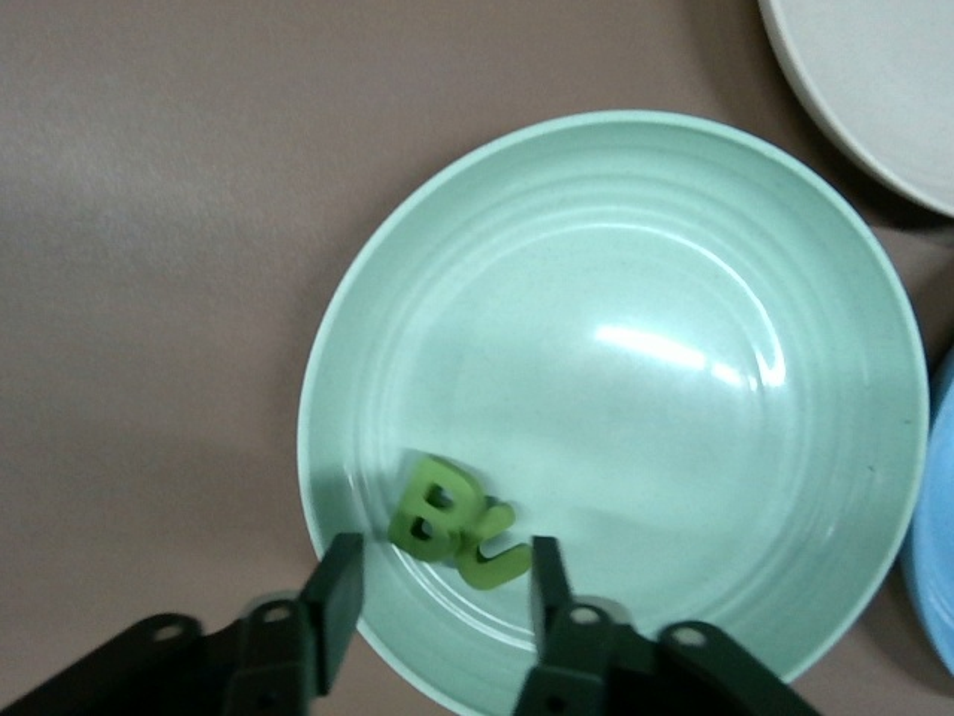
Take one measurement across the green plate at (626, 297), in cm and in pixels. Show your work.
True span ~ 19.0 cm
Edges: (336, 291), (924, 448)
Span in pixels = sqrt((924 - 336)**2 + (448 - 291)**2) = 609 px
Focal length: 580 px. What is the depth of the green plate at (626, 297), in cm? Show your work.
Distance = focal length * true span / span in pixels = 580 * 19.0 / 609 = 18.1 cm
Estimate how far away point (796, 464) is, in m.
0.202
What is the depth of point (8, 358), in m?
0.180
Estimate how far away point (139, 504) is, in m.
0.189
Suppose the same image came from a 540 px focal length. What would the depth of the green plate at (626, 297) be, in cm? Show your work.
Distance = focal length * true span / span in pixels = 540 * 19.0 / 609 = 16.8 cm
